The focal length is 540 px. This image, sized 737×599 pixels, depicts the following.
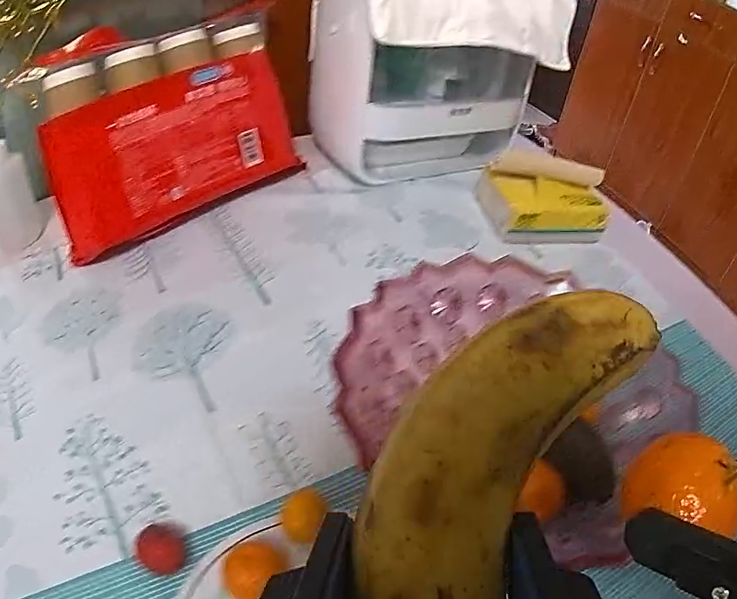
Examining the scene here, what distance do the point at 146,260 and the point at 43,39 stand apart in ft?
1.089

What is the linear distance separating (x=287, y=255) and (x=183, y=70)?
237 millimetres

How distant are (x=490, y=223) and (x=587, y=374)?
1.709 feet

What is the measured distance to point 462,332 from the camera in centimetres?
44.0

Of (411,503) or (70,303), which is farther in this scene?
(70,303)

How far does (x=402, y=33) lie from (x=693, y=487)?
0.486 metres

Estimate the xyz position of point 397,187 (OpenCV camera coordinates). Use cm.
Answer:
(3.4, -14.1, 65.8)

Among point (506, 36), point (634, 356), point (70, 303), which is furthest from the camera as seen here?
point (506, 36)

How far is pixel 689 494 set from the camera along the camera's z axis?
13.0 cm

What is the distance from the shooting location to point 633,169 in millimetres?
2003

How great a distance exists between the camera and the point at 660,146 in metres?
1.844

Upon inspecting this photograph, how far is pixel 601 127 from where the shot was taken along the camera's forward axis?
2.098 metres

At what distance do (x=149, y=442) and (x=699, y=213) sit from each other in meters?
2.037

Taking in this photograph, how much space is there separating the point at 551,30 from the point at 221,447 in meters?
0.588

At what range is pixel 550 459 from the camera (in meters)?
0.329

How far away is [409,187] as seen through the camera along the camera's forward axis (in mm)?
657

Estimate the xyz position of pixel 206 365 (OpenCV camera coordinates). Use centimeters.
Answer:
(-13.5, 5.1, 42.6)

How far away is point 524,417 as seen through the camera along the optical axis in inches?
4.21

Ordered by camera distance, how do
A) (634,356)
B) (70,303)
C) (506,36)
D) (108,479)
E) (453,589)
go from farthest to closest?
(506,36) → (70,303) → (108,479) → (634,356) → (453,589)

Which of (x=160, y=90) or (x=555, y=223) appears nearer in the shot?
(x=160, y=90)

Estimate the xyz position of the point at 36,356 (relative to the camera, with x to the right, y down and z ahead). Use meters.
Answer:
(-0.304, 0.038, 0.420)

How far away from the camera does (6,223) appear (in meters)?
0.506

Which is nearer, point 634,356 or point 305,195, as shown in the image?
point 634,356
